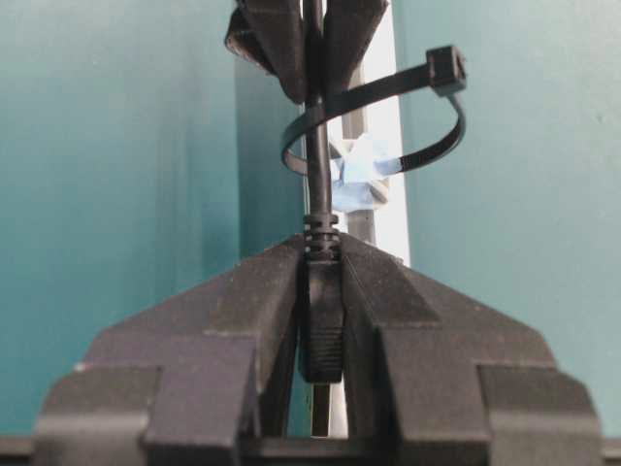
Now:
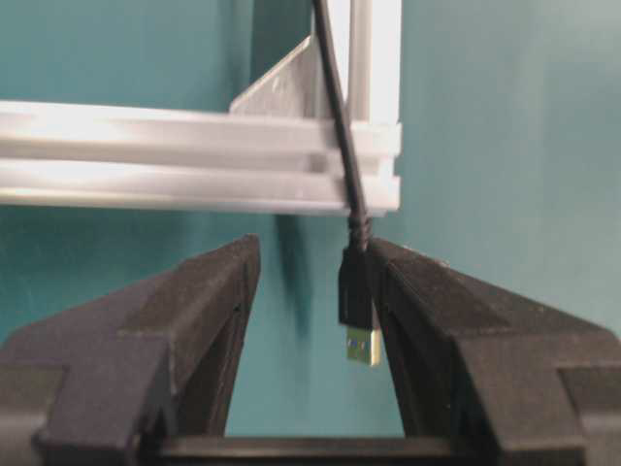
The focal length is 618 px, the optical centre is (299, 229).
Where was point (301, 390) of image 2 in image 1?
out of view
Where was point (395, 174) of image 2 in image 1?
out of view
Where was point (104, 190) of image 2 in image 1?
out of view
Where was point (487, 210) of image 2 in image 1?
out of view
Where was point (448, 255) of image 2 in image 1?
out of view
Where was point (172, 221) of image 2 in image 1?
out of view
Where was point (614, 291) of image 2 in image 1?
out of view
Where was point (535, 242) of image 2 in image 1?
out of view
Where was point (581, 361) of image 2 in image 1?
on the gripper
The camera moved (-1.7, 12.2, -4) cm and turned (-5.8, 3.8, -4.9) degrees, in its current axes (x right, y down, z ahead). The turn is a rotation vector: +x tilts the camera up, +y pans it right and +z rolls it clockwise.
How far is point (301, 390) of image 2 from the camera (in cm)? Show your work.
Match in image 1: out of view, so can't triangulate
Estimated depth ≈ 23.8 cm
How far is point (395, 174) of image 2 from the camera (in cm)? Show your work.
Match in image 1: out of view, so can't triangulate
Estimated depth ≈ 24.6 cm
